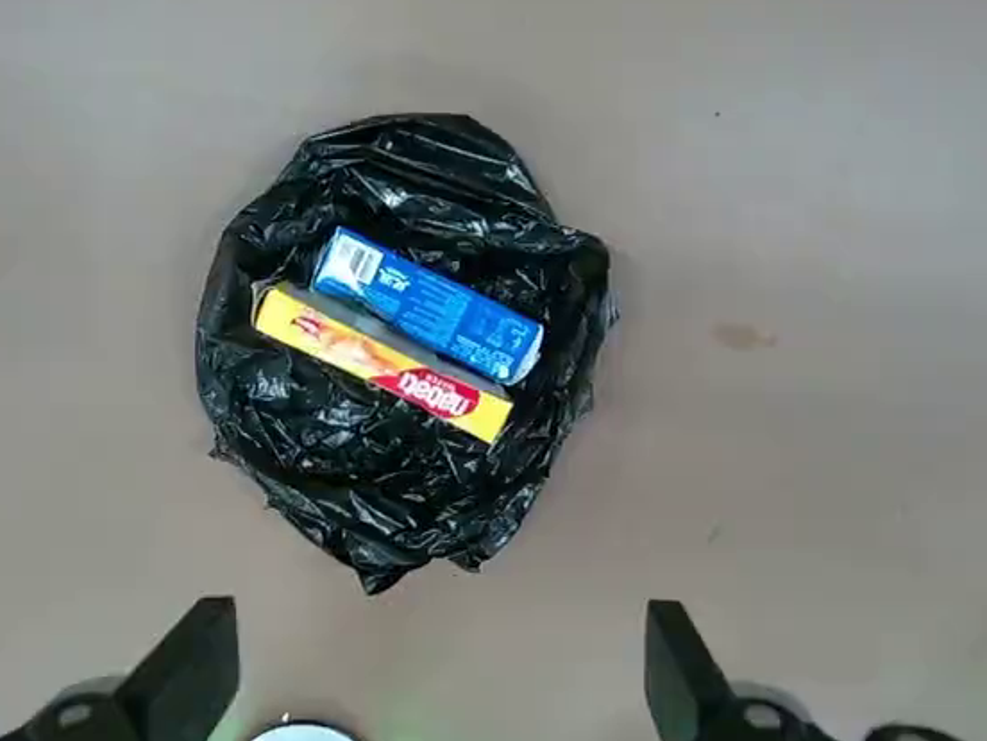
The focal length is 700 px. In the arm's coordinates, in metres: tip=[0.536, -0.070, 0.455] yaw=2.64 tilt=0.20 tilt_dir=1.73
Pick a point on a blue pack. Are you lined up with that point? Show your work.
Blue pack: pixel (426, 308)
Spot straight below the gripper: (416, 308)
Offset right in the picture ≈ 0.008 m
Offset up in the picture ≈ 0.001 m
Picture right, in the arm's axes = (cos(yaw), sin(yaw)) = (cos(2.64), sin(2.64)) = (-0.877, 0.481)
Picture up, in the arm's axes = (-sin(yaw), cos(yaw)) = (-0.481, -0.877)
Move = offset right × picture right + offset up × picture up = 0.008 × (-0.877, 0.481) + 0.001 × (-0.481, -0.877) = (-0.007, 0.003) m
New position = tip + move = (0.536, -0.070) + (-0.007, 0.003) = (0.529, -0.067) m
Length of the move = √((-0.007)² + 0.003²) = 0.008 m
Lined up (within 0.02 m)? 0.008 < 0.02, so yes
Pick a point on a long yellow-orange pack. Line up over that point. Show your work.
Long yellow-orange pack: pixel (381, 364)
Spot straight below the gripper: (416, 308)
Offset right in the picture ≈ -0.027 m
Offset up in the picture ≈ -0.034 m
Picture right, in the arm's axes = (cos(yaw), sin(yaw)) = (cos(2.64), sin(2.64)) = (-0.877, 0.481)
Picture up, in the arm's axes = (-sin(yaw), cos(yaw)) = (-0.481, -0.877)
Move = offset right × picture right + offset up × picture up = -0.027 × (-0.877, 0.481) + (-0.034) × (-0.481, -0.877) = (0.040, 0.017) m
New position = tip + move = (0.536, -0.070) + (0.040, 0.017) = (0.576, -0.053) m
Length of the move = √(0.040² + 0.017²) = 0.043 m
Lined up before the move (within 0.02 m)? 0.043 ≥ 0.02, so no
